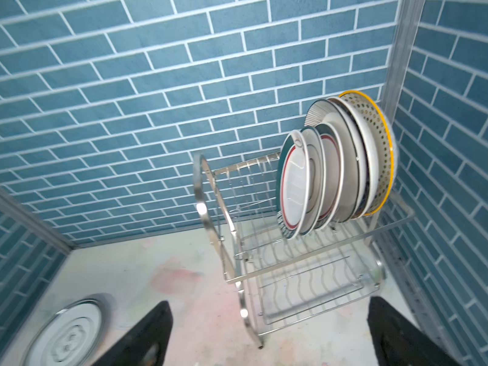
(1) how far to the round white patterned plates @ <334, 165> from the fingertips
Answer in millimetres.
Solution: Roughly 258 millimetres
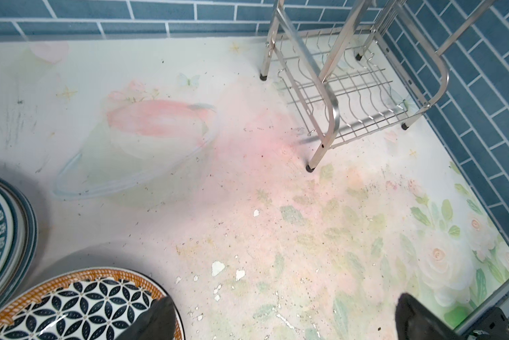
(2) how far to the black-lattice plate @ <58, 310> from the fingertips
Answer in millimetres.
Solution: Roughly 320 millimetres
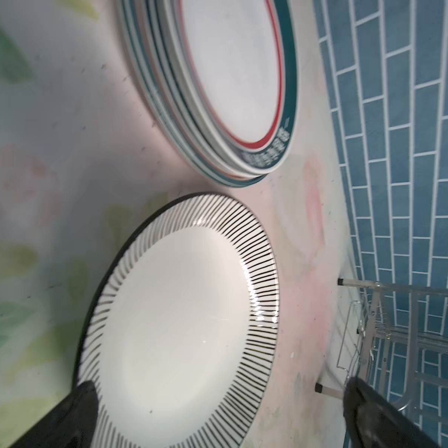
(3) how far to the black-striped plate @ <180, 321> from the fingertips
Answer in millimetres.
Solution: Roughly 117 millimetres
